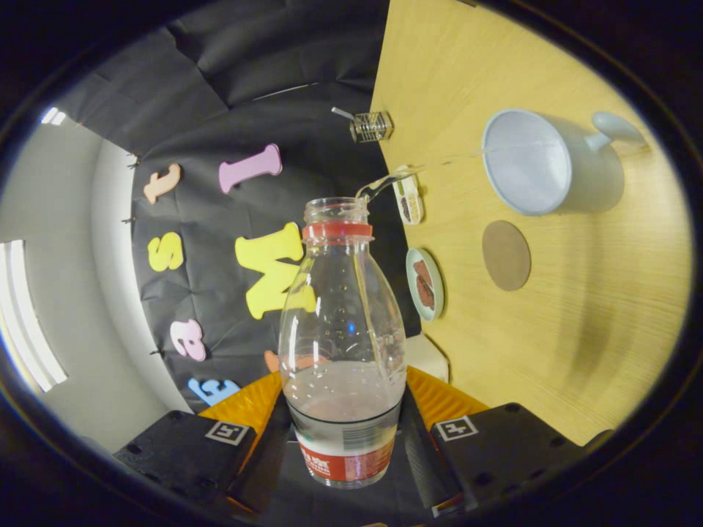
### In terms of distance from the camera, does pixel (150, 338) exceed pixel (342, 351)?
yes

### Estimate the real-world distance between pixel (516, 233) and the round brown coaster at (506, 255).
~4.3cm

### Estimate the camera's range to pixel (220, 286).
It's about 82.9cm away.

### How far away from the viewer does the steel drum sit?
I can't find the steel drum in this picture.

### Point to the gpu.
I can't find the gpu in this picture.

